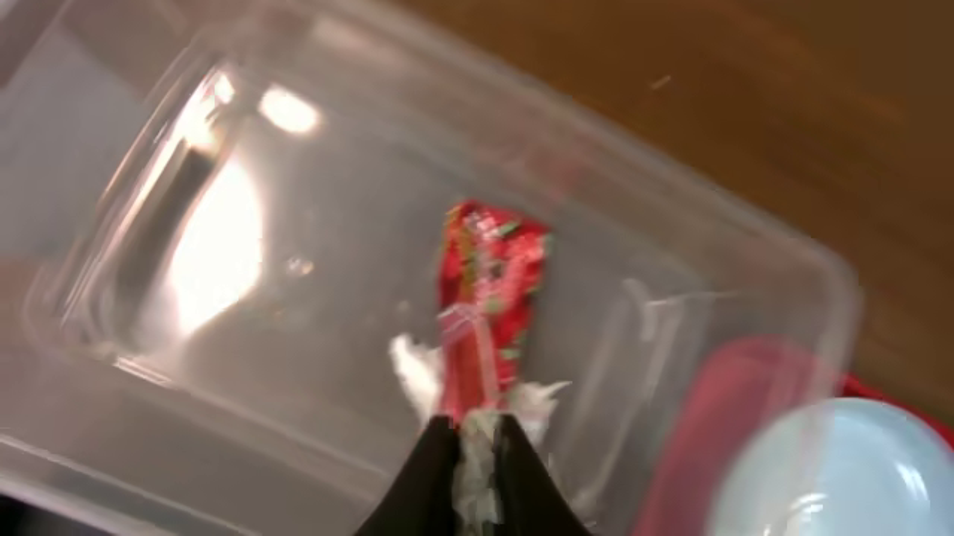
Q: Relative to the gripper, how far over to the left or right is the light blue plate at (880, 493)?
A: right 10.0 inches
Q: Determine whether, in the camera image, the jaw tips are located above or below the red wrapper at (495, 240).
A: below
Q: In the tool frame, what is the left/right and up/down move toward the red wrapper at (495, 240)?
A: right 0.4 inches, then down 1.0 inches
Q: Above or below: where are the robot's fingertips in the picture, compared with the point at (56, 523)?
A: above
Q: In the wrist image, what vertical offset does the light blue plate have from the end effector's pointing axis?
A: down 7.4 inches
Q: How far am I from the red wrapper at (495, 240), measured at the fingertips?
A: roughly 6.6 inches
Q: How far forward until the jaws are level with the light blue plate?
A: roughly 5.5 inches
